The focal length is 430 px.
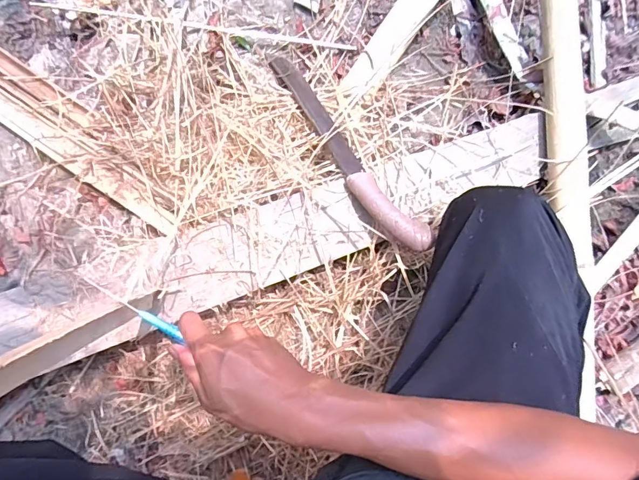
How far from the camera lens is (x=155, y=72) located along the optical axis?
1.894 ft

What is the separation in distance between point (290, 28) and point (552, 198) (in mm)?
493

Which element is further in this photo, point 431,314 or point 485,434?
point 431,314

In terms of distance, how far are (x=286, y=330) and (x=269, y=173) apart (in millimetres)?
225

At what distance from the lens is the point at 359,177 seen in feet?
1.80

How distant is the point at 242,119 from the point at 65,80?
318 mm

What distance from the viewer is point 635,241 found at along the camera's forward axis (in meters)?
0.66

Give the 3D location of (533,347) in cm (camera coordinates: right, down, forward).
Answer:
(18.5, 9.3, 37.0)

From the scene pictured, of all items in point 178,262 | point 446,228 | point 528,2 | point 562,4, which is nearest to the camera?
point 446,228

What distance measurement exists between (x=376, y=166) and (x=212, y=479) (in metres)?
0.51

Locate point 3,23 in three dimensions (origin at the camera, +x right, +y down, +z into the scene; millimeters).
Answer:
(-525, -359, 712)

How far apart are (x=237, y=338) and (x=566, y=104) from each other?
536mm

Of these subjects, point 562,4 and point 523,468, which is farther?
point 562,4

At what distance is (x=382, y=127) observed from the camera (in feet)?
1.94

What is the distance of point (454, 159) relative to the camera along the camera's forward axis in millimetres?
597

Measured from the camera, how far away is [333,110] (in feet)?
2.10

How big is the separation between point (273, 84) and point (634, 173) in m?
0.61

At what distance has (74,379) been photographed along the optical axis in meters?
0.62

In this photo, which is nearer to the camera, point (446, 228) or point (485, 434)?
point (485, 434)

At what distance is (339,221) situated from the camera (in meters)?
0.57

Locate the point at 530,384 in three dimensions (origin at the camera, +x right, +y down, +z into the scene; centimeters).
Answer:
(18.0, 12.3, 36.5)

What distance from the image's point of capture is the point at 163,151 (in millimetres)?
580

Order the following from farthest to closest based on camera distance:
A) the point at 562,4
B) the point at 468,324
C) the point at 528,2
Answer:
the point at 528,2 > the point at 562,4 > the point at 468,324
